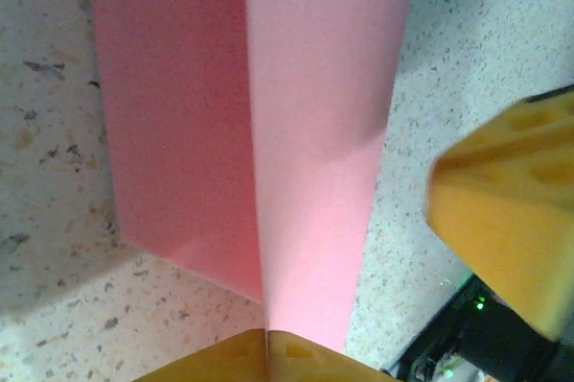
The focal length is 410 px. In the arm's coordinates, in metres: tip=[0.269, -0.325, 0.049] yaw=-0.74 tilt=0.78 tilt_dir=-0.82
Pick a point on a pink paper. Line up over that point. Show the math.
Pink paper: at (153, 65)
Going straight down, the gripper lands at: (174, 276)
Gap right in the picture ≈ -0.006 m
Gap up in the picture ≈ 0.062 m
Picture right, in the arm's axes = (cos(yaw), sin(yaw)) = (cos(-0.74), sin(-0.74)) = (0.738, -0.674)
Picture up, in the arm's axes = (-sin(yaw), cos(yaw)) = (0.674, 0.738)
Move = gap right × picture right + gap up × picture up = -0.006 × (0.738, -0.674) + 0.062 × (0.674, 0.738) = (0.037, 0.050) m
Goal = tip + move = (0.269, -0.325) + (0.037, 0.050) = (0.306, -0.275) m
Length of the move = √(0.037² + 0.050²) = 0.062 m
Lined up before moving (within 0.02 m)? 0.062 ≥ 0.02, so no
